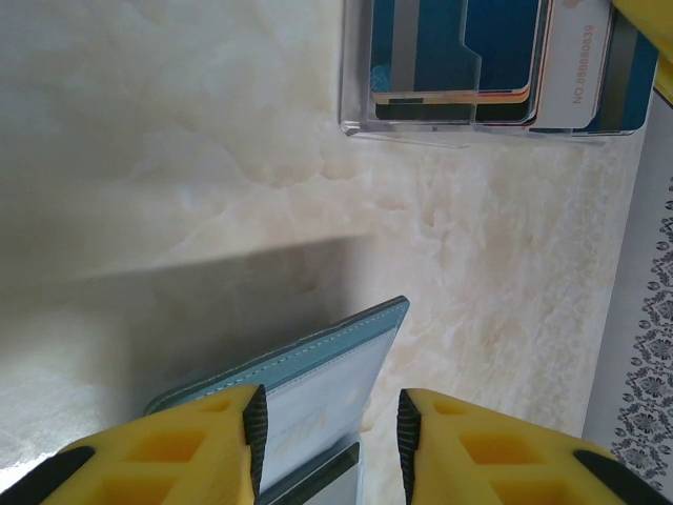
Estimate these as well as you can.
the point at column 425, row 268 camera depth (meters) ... 0.223
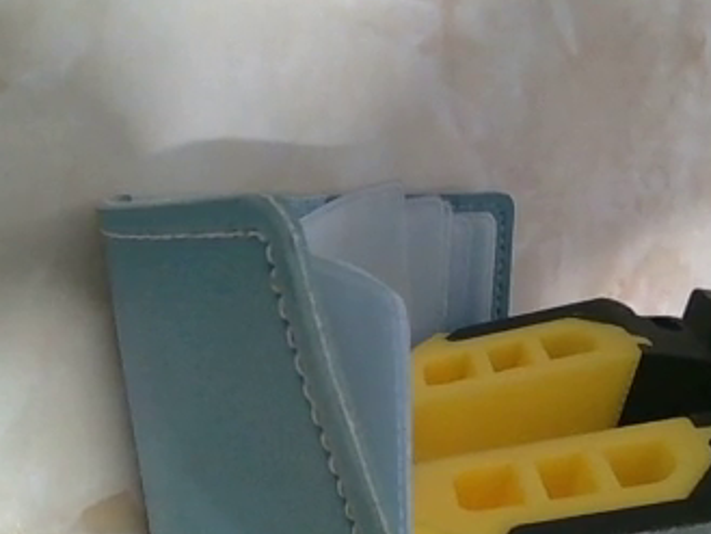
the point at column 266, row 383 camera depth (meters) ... 0.100
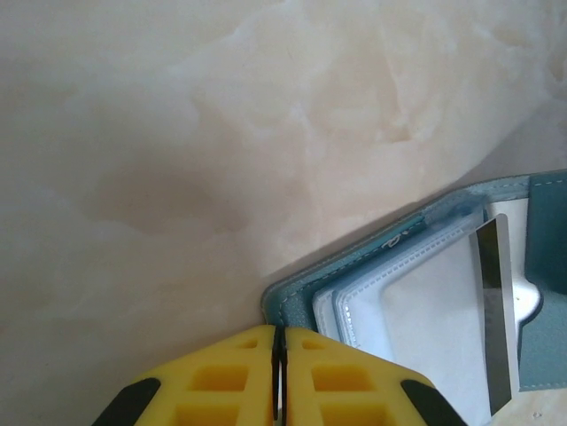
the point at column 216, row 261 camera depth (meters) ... 0.082
